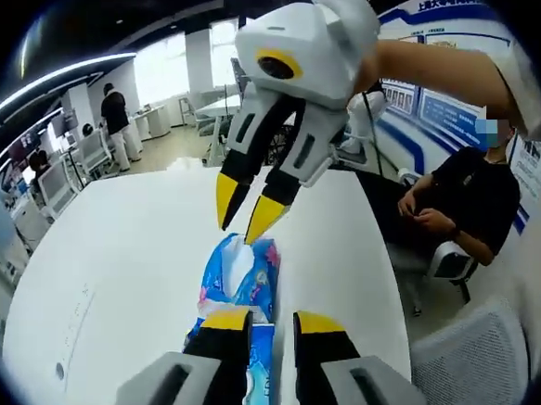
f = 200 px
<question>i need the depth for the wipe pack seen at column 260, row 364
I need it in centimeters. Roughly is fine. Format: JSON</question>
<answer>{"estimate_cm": 16}</answer>
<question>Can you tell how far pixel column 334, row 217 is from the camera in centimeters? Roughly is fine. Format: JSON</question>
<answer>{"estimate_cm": 40}</answer>
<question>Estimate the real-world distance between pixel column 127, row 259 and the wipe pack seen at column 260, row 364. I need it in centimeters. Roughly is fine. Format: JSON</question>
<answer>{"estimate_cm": 34}</answer>
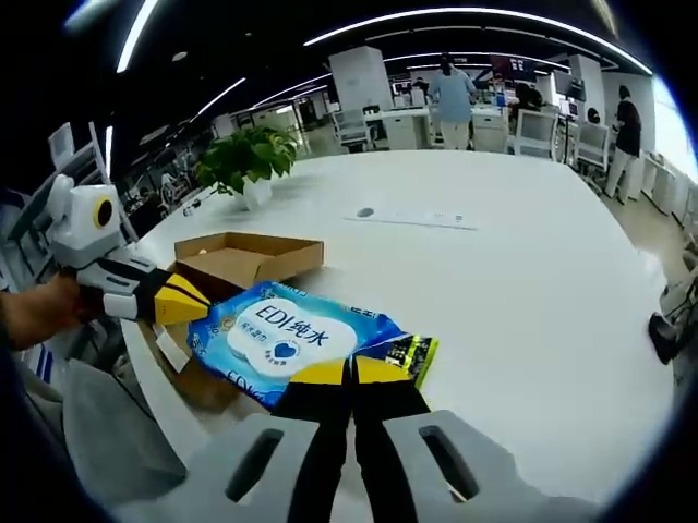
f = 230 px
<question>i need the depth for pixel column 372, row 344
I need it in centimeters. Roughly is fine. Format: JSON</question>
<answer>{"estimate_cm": 14}</answer>
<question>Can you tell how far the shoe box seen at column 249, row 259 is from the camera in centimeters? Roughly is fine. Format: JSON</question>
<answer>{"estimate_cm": 41}</answer>
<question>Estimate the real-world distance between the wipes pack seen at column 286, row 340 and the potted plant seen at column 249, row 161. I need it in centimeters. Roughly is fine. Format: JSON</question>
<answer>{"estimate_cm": 66}</answer>
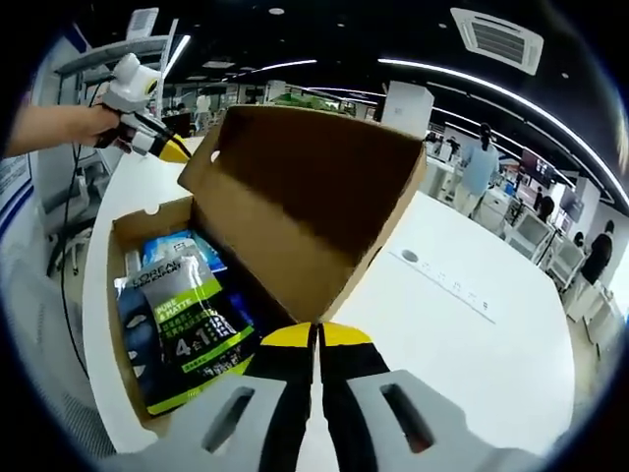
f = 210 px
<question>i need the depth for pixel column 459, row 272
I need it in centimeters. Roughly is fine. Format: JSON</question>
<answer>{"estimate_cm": 39}</answer>
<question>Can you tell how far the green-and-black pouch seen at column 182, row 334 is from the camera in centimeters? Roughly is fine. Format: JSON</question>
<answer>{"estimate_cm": 13}</answer>
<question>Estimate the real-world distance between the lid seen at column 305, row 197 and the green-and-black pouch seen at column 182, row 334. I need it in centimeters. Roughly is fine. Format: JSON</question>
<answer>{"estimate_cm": 16}</answer>
